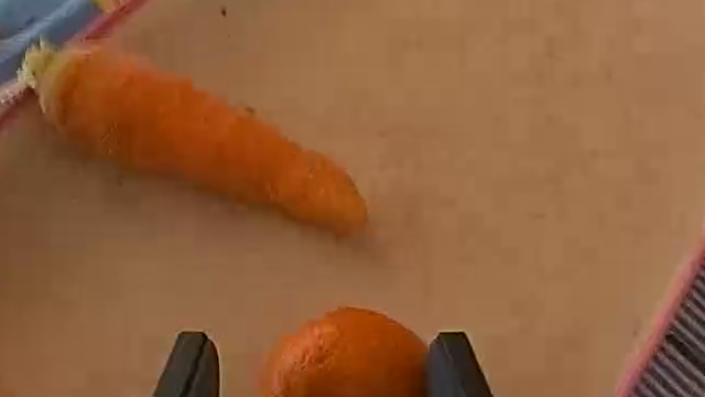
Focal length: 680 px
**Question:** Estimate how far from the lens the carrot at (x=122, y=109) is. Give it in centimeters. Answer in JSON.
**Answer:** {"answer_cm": 18}

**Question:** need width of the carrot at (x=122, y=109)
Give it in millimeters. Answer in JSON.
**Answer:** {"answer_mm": 25}

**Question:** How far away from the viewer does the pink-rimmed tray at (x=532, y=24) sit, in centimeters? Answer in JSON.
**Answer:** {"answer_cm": 22}

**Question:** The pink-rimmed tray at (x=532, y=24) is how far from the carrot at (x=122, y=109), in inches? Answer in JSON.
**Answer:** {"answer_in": 5}

